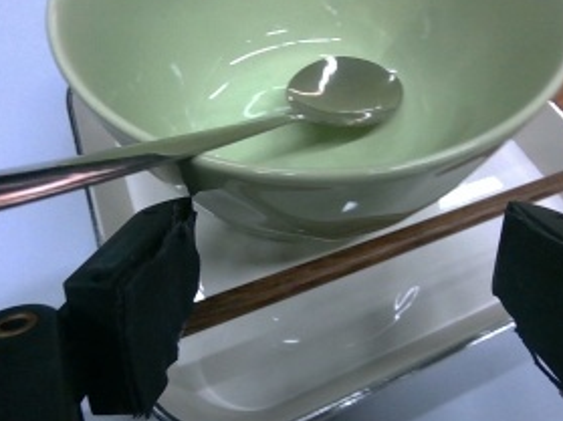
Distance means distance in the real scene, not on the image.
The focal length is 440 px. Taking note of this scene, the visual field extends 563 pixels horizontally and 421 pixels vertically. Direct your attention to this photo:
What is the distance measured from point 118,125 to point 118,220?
62 mm

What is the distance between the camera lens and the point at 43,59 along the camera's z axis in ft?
0.63

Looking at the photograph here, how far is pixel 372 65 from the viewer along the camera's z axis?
15.6cm

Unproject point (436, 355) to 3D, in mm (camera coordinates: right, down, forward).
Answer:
(41, 38, 113)

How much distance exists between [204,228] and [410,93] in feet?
0.28

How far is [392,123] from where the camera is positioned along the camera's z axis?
14.9 centimetres

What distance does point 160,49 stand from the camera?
137 mm

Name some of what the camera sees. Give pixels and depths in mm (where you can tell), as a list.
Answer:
- bowl [313,53]: 164 mm
- spoon [202,139]: 72 mm
- chopstick [444,222]
- dish [354,373]: 118 mm

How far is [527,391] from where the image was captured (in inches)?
4.50

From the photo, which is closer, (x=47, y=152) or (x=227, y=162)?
(x=227, y=162)

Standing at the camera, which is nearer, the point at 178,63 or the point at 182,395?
the point at 182,395

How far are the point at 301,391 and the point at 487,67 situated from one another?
0.10 metres

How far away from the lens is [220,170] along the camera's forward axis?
75mm

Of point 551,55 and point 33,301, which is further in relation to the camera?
point 33,301

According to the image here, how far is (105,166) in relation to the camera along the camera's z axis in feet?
0.19

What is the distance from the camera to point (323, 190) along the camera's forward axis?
7.7 cm

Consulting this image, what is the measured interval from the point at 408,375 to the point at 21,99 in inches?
6.94

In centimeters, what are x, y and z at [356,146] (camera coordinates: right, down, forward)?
(2.5, -2.2, 14.7)
